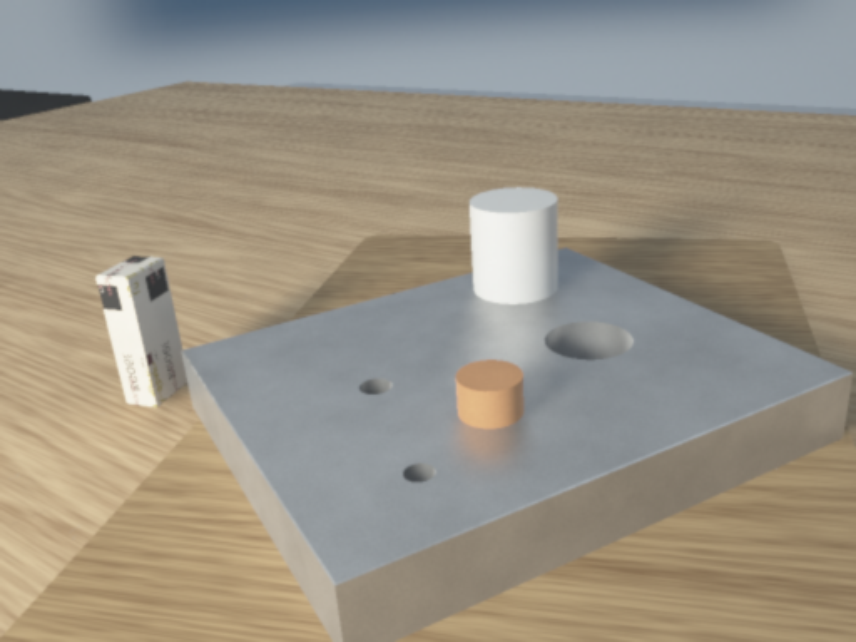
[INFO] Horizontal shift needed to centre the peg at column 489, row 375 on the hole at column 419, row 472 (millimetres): 42 mm
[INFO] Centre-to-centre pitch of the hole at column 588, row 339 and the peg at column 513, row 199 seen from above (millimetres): 64 mm
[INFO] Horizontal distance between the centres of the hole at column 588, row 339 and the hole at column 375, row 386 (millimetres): 88 mm
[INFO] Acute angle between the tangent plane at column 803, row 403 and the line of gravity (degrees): 1°
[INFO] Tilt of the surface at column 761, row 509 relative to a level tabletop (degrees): 0°
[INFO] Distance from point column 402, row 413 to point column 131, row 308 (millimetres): 131 mm
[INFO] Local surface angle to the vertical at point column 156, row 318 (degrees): 0°
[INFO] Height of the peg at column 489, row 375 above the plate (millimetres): 14 mm
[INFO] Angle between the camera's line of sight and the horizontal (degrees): 24°
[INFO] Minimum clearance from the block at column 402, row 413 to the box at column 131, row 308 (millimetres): 16 mm
